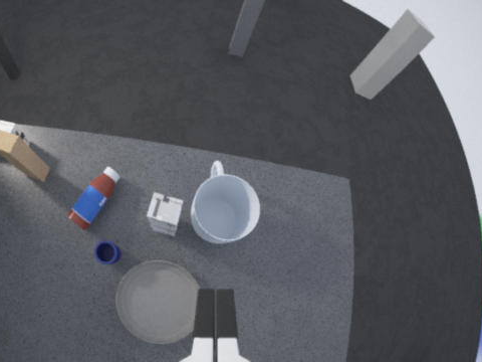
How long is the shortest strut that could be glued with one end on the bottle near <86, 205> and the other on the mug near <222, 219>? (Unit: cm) 14.3
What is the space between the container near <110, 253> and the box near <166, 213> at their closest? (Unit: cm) 6.8
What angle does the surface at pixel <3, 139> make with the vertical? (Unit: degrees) 90
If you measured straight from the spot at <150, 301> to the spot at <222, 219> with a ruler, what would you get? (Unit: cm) 19.7
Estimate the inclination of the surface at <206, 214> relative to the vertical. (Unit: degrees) 90
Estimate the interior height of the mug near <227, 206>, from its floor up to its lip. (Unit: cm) 10.0
